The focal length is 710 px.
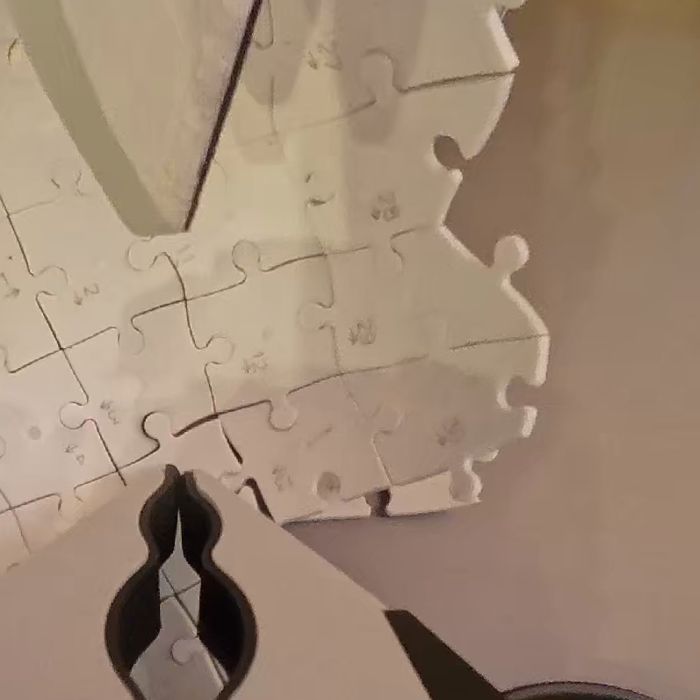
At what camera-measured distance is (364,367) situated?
13.9cm

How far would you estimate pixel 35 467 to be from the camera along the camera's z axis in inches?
4.99

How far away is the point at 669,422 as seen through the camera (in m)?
0.18

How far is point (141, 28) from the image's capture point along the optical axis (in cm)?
6.8

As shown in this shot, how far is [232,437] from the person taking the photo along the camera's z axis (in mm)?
145

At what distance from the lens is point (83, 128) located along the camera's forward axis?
0.237 ft

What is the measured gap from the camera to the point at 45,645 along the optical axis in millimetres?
76

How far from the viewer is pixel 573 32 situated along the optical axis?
0.694 ft

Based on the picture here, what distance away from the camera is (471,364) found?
131 mm
